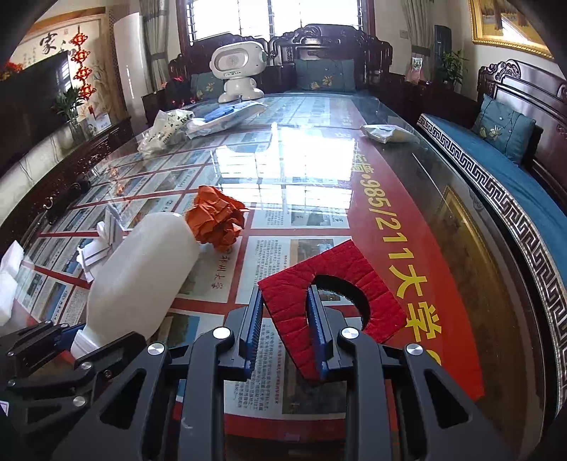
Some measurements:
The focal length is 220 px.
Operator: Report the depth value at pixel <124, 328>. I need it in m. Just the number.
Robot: 0.104
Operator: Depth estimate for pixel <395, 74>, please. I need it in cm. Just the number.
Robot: 99.3
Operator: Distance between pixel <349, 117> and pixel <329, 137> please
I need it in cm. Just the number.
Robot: 21.4
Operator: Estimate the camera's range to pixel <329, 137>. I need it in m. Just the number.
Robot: 0.392
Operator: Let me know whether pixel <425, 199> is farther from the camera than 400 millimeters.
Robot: no
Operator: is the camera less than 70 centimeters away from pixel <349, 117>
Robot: yes
